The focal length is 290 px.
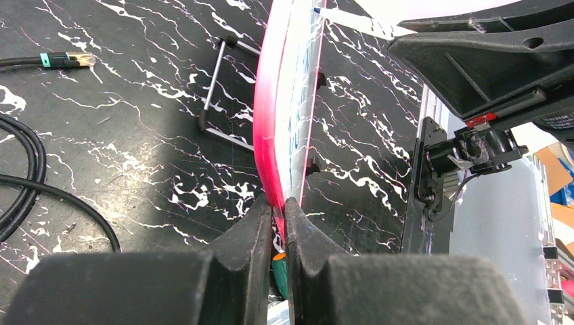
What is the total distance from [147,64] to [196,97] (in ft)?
0.212

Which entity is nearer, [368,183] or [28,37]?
[28,37]

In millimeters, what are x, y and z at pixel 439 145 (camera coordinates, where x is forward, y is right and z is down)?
(548, 298, -37)

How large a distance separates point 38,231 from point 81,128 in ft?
0.328

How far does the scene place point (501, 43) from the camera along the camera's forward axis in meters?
0.176

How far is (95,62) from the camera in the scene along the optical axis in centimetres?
30.4

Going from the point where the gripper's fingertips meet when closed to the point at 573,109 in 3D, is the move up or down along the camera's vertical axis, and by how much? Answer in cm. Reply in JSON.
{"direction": "up", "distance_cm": 5.4}

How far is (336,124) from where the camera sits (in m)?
0.470

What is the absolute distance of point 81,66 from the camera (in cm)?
29.3

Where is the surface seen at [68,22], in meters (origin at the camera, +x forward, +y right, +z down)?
(0.300, -0.222, -0.149)

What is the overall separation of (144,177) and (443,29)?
0.956 ft

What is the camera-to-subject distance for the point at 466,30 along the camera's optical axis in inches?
7.69

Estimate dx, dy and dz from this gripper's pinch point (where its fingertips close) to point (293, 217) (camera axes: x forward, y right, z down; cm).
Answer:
(-4.2, 0.7, 0.1)

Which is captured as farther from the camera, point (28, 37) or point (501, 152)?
point (501, 152)

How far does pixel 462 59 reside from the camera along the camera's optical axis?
7.77 inches

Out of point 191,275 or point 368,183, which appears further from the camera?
point 368,183

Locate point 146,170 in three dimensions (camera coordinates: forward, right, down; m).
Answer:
(0.302, -0.140, 0.006)

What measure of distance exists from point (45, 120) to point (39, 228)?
9.9cm

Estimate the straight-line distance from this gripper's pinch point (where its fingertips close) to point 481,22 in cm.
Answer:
17.8

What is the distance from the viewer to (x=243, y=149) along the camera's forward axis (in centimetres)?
36.8

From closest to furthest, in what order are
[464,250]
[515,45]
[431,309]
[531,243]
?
[431,309]
[515,45]
[464,250]
[531,243]

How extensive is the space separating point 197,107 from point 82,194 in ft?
0.501

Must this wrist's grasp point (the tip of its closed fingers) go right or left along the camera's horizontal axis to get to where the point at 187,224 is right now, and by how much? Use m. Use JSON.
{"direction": "left", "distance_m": 0.098}

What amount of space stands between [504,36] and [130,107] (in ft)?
1.075

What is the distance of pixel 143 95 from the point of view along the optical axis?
1.053 feet

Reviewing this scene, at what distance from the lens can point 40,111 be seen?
268mm

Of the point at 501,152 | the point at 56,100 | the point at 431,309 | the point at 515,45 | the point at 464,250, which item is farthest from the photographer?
the point at 464,250
